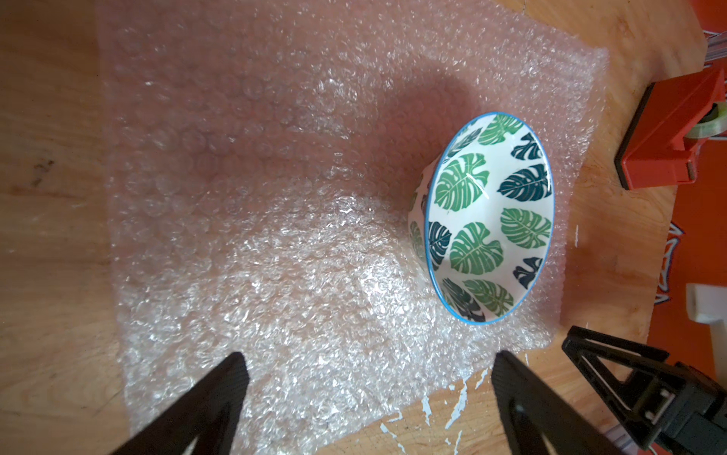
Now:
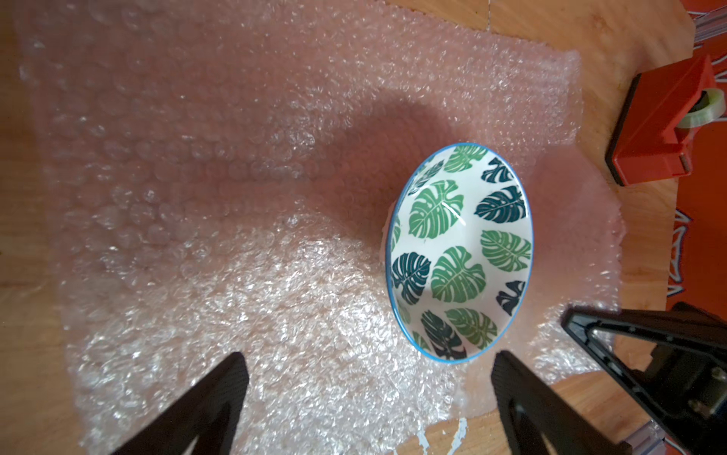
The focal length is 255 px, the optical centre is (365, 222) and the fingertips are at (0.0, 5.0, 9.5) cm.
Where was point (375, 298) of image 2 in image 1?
[398, 261]
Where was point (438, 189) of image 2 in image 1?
[466, 163]
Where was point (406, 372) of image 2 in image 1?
[419, 338]
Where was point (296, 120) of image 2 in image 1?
[342, 73]
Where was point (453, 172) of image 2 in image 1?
[485, 144]
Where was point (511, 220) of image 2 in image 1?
[534, 199]
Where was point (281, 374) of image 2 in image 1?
[306, 321]
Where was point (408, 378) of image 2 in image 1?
[420, 344]
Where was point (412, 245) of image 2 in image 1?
[436, 215]
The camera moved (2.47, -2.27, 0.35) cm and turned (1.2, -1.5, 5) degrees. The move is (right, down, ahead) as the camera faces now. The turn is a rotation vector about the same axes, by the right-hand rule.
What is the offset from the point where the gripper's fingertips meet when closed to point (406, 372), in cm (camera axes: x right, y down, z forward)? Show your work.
Match in image 1: (419, 338)
Lens distortion: small
With the camera's turn undone = (419, 338) rotated by (-1.2, 1.5, -5) degrees = (437, 340)
Disparity in y = 340 - 372 = -32 px
Pixels from centre = 340 - 222 = 118 px
Depth = (focal length × move down - pixels from centre × move ahead) / disparity = (255 × (-2.27) - 118 × 0.35) / (-32) = (-578.85 - 41.3) / (-32) = -620.15 / (-32) = 19.4 cm
Right of the camera ≈ 3.2 cm
Down from the camera ≈ 10.8 cm
Offset = (right, down, depth) - fingertips = (3.2, 10.8, 19.4) - (0.0, 5.0, 9.5) = (3.2, 5.8, 9.9) cm
Between the fingers? no
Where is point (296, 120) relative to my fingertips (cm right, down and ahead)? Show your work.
Match in image 1: (342, 73)
Lens distortion: small
With the camera's turn undone = (342, 73) rotated by (-1.2, 1.5, -5) degrees = (336, 83)
Disparity in x = 336 - 296 = 40 px
Pixels from centre = 336 - 365 = -29 px
Depth = (focal length × move right - pixels from centre × move ahead) / disparity = (255 × 2.47 - (-29) × 0.35) / 40 = (629.85 - (-10.15)) / 40 = 640 / 40 = 16.0 cm
Right of the camera ≈ -4.3 cm
Down from the camera ≈ -6.0 cm
Offset = (right, down, depth) - fingertips = (-4.3, -6.0, 16.0) - (0.0, 5.0, 9.5) = (-4.3, -11.0, 6.5) cm
Between the fingers? no
